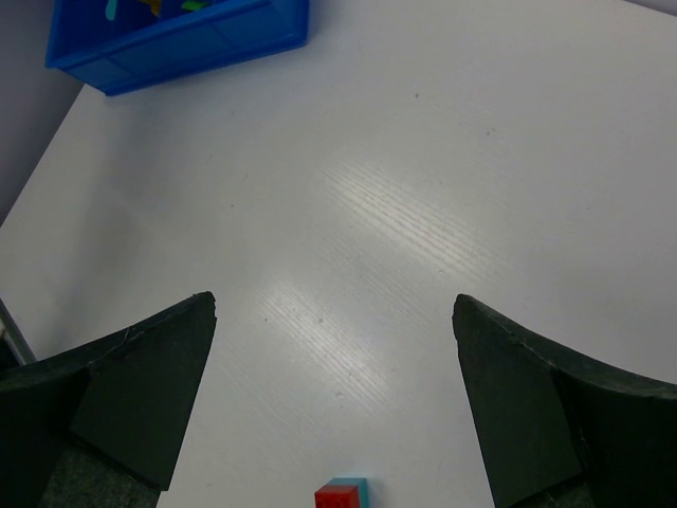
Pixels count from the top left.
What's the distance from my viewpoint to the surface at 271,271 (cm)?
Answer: Approximately 43.5cm.
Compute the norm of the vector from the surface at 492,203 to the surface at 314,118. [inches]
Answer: approx 8.3in
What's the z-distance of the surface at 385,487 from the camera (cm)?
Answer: I'd say 35.2cm.
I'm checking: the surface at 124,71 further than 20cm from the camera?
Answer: yes
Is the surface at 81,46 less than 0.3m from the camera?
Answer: no
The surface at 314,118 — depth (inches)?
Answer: About 17.5in.
